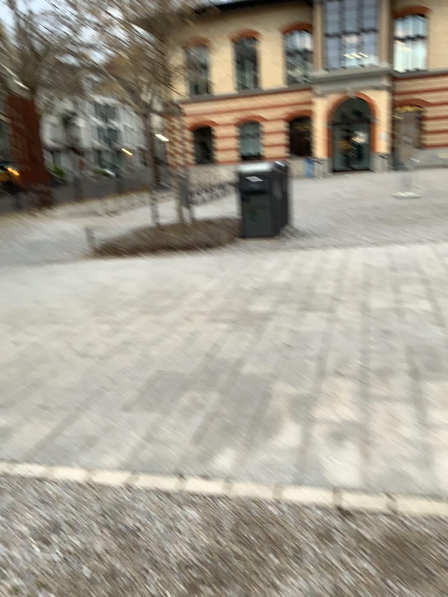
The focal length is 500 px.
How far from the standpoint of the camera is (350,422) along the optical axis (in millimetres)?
2760

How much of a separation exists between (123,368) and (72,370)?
0.42 meters

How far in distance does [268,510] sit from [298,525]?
0.51 ft

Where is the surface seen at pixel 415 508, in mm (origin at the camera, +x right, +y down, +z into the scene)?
(795, 895, 2047)

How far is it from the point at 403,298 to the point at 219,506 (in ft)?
10.2

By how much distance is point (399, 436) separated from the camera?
2576mm

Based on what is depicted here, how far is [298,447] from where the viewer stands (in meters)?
2.57

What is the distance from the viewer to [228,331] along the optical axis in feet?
14.7

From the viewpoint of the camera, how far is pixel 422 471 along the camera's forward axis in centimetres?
228

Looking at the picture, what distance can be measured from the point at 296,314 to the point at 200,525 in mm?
2763

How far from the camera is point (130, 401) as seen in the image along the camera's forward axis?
10.9ft

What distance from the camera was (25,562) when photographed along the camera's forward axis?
1986mm

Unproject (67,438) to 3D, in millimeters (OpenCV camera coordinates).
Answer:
(-909, 858, 2898)

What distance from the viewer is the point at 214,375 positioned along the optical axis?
362cm

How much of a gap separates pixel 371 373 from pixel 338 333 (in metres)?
0.78

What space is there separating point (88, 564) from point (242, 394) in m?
1.52

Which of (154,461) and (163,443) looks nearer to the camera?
(154,461)

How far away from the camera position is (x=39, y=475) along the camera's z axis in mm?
2539

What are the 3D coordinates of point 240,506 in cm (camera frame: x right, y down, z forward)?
(8, 95, 220)
